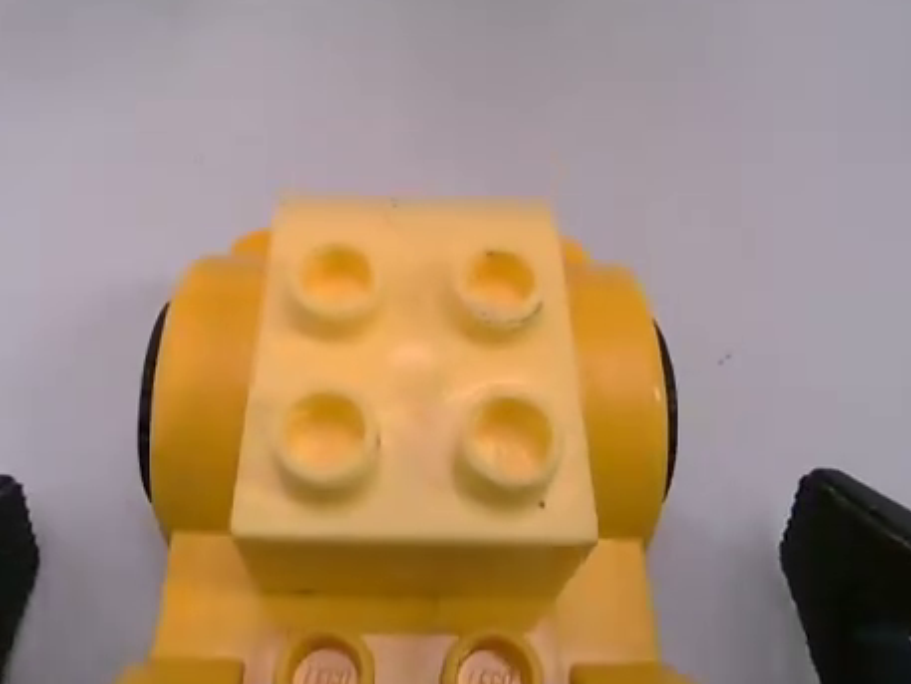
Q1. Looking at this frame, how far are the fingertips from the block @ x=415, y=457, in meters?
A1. ~0.028 meters

